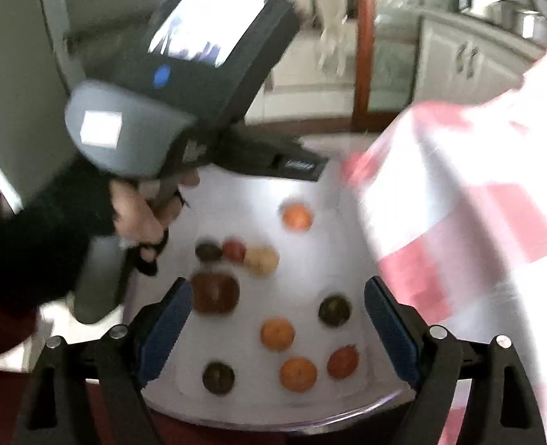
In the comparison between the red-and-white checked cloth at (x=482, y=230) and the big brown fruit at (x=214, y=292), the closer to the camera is the red-and-white checked cloth.
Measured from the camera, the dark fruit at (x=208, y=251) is thirty-eight centimetres away.
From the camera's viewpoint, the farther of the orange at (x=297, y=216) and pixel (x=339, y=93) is pixel (x=339, y=93).
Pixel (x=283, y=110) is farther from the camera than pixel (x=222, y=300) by one hundred thirty-three centimetres.
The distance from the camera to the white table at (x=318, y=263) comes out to thirty-seven centimetres.
